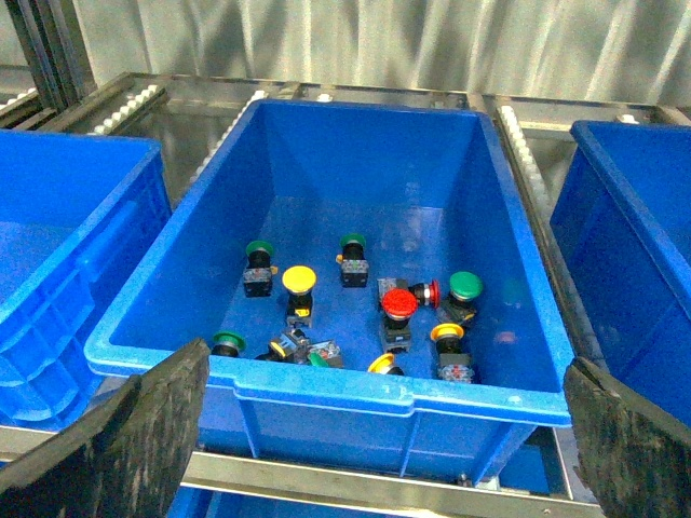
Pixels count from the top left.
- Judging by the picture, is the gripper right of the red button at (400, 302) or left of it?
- Left
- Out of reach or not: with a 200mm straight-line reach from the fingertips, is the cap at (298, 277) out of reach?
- Yes
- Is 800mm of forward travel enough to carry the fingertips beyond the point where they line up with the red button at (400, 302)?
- Yes
